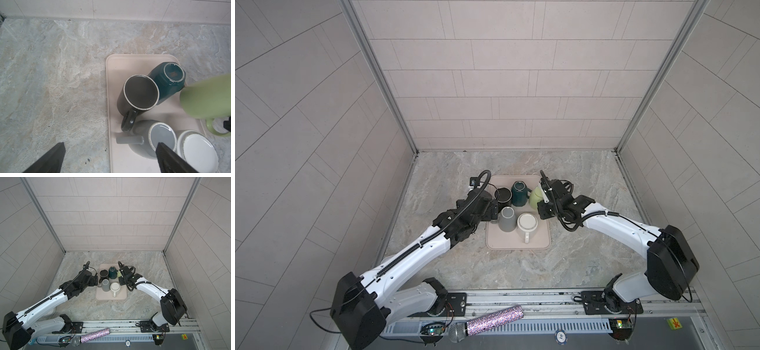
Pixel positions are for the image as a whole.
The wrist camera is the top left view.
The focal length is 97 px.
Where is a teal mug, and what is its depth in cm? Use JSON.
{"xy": [167, 80], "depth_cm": 20.5}
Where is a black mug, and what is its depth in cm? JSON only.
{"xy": [138, 93], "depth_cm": 20.6}
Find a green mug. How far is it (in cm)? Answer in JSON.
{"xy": [211, 96], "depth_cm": 19.5}
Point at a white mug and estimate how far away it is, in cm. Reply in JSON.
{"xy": [198, 148], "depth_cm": 18.8}
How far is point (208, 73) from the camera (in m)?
0.359
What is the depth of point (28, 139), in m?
0.246
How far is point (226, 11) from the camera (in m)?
0.451
